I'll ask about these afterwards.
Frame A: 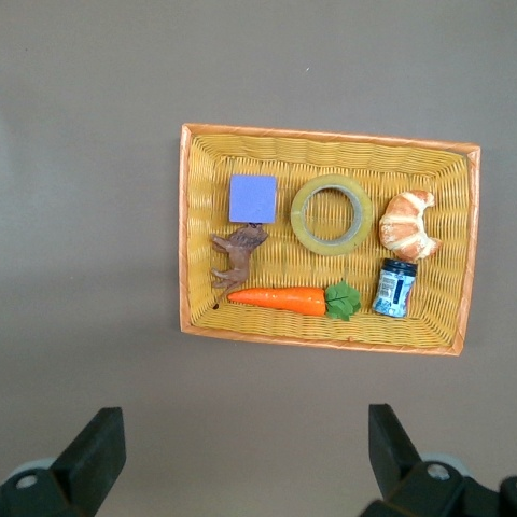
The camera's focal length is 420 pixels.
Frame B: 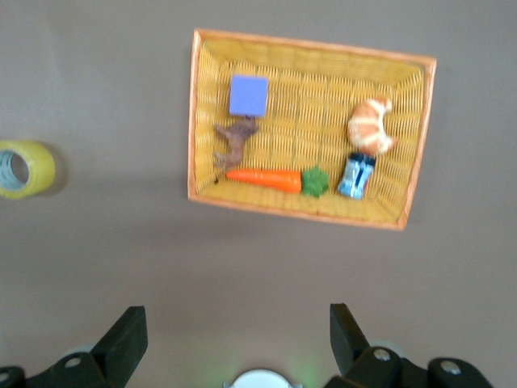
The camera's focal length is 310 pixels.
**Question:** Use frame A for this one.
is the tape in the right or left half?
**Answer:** Right.

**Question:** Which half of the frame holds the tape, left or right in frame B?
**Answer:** Left.

